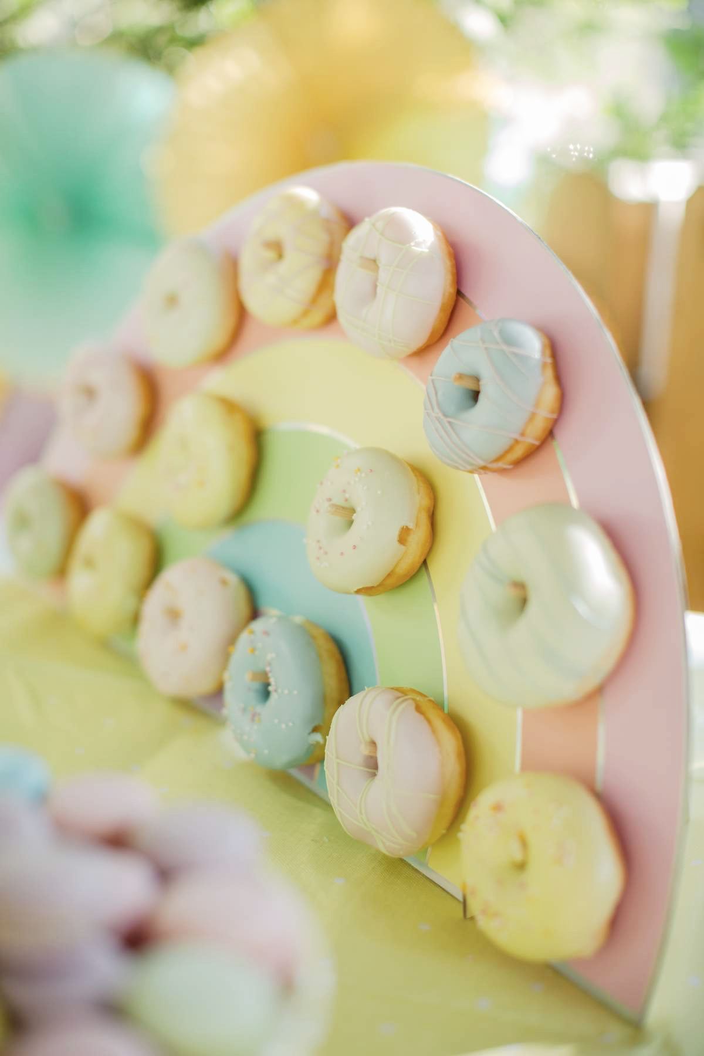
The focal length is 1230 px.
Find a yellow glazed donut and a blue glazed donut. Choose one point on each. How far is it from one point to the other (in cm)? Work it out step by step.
Yellow glazed donut: at (541, 866), depth ~ 48.2 cm
Blue glazed donut: at (491, 396), depth ~ 52.2 cm
Difference in the image plane ~ 18.9 cm
Depth difference = 52.2 - 48.2 = 4.0 cm
Distance = sqrt(difference in the image plane**2 + depth difference**2) = sqrt(18.9**2 + 4.0**2) = 19.3 cm
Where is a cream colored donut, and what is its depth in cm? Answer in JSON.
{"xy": [545, 608], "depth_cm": 48.4}
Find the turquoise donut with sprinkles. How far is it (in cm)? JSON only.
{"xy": [284, 691], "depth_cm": 60.2}
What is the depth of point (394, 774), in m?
0.533
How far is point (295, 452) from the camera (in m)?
0.692
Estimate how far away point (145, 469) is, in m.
0.838
